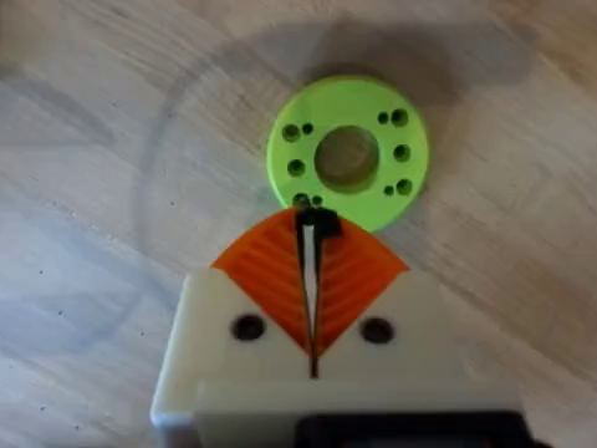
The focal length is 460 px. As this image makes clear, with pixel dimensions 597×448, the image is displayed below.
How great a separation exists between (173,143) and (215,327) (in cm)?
14.9

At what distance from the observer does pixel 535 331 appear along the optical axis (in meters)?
0.305

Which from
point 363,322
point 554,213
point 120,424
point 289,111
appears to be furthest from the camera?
point 120,424

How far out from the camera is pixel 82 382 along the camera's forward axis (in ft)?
1.004

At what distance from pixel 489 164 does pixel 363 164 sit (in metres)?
0.077

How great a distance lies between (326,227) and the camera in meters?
0.183

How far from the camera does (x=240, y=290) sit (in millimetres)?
158

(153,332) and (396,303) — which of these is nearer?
(396,303)

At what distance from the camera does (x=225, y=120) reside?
25.8 centimetres

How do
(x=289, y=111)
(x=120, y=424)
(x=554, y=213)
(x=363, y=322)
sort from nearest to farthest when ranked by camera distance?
(x=363, y=322) → (x=289, y=111) → (x=554, y=213) → (x=120, y=424)

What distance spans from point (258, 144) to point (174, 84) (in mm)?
56

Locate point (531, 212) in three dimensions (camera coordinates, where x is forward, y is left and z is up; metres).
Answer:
(0.281, -0.145, 0.007)

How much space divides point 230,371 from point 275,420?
0.025m

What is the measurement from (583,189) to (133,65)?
0.902 ft

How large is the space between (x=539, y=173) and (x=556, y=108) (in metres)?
0.039

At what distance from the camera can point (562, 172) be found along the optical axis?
27.4cm

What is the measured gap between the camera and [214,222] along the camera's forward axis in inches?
10.82

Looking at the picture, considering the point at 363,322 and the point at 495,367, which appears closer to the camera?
the point at 363,322

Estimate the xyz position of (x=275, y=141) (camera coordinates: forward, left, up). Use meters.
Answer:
(0.243, 0.012, 0.044)

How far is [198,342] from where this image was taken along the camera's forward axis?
0.136 metres

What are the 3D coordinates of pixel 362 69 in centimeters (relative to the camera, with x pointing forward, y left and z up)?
(25.2, -3.6, 8.7)

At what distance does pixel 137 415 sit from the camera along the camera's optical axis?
31.4cm

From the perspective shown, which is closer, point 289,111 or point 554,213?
point 289,111
